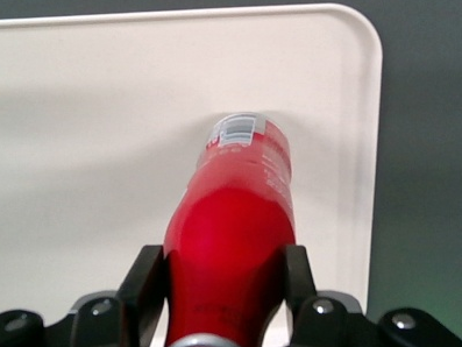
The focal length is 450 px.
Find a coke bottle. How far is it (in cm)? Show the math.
Position in the image: (231, 232)
Opposite edges: (163, 252), (284, 255)
Size in pixels = √((284 - 163)² + (255 - 252)²) = 121 px
Actual size ≈ 3.8 cm
Distance from the camera = focal length × actual size / size in pixels = 450 × 3.8 / 121 = 14.1 cm
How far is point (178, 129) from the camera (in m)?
0.296
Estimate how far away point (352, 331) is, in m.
0.102
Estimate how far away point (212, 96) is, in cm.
28.9
